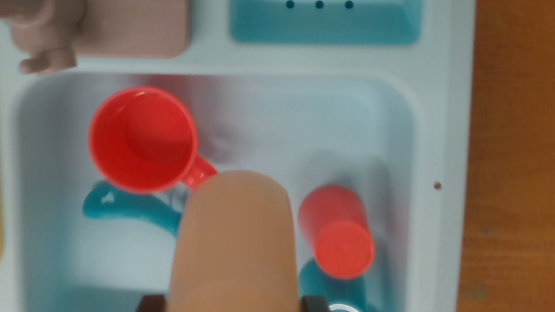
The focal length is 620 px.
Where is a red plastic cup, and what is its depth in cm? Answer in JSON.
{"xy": [334, 224], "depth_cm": 32.1}
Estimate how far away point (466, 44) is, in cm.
29.9
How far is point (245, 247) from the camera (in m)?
0.14
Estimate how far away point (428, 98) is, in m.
0.30
